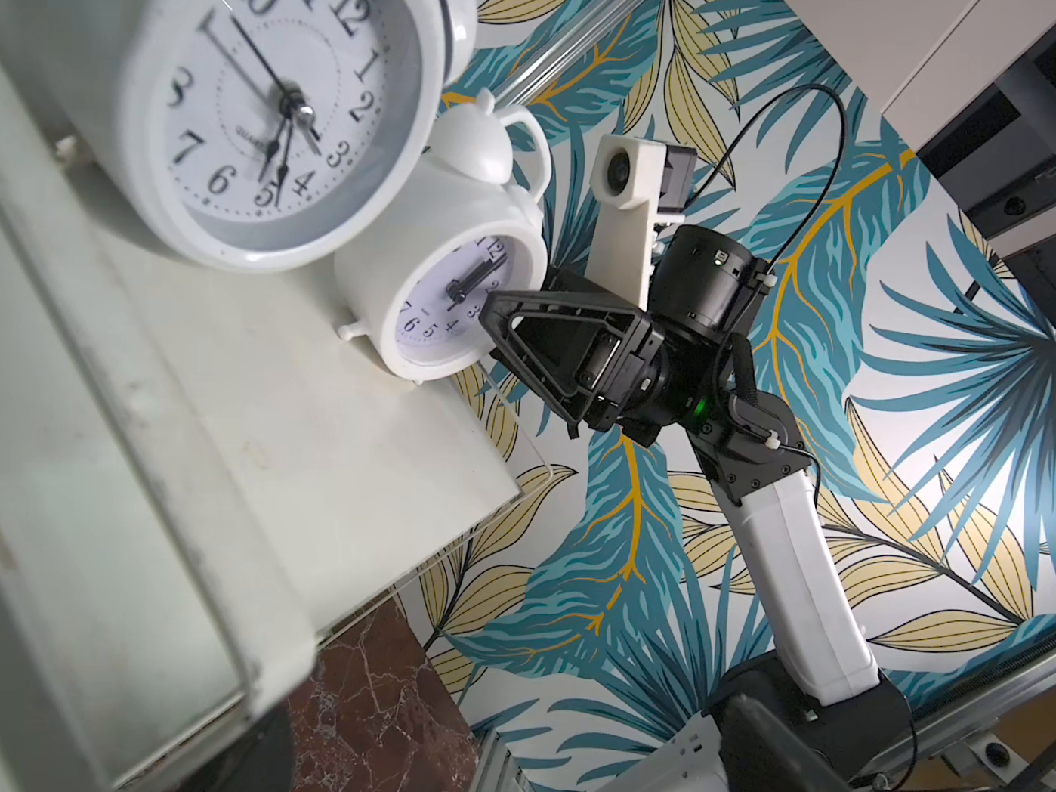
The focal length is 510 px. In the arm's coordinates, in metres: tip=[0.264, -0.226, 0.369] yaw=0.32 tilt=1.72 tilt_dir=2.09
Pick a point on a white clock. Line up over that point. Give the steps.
White clock: at (248, 102)
Spot straight below the gripper: (412, 789)
Offset right in the image ~ -0.123 m
Offset up in the image ~ 0.041 m
Image right, in the arm's axes = (cos(yaw), sin(yaw)) = (cos(0.32), sin(0.32)) = (0.949, 0.315)
Image up, in the arm's axes = (-sin(yaw), cos(yaw)) = (-0.315, 0.949)
Move = offset right * image right + offset up * image up = -0.123 * (0.949, 0.315) + 0.041 * (-0.315, 0.949) = (-0.130, 0.000) m
New position = tip + move = (0.264, -0.226) + (-0.130, 0.000) = (0.134, -0.226) m
Length of the move = sqrt((-0.130)**2 + 0.000**2) = 0.130 m
Lined up already (within 0.02 m)? 0.130 >= 0.02, so no
